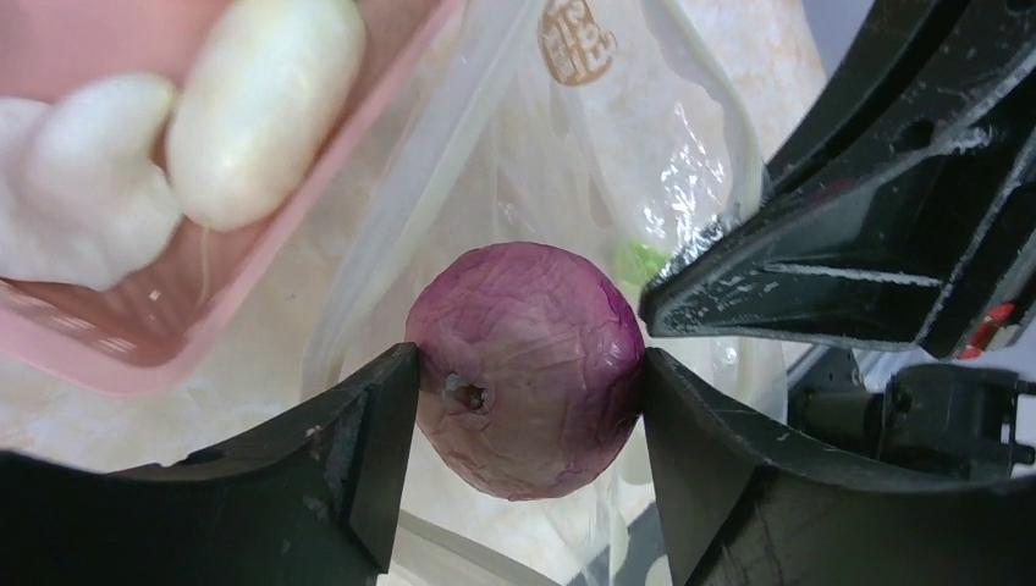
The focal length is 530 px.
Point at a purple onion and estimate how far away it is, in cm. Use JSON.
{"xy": [523, 330], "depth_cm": 12.9}
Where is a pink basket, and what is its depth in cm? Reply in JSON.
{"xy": [59, 55], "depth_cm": 21.9}
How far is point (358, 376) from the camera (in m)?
0.116
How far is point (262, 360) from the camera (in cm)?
24.9
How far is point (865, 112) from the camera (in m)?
0.140
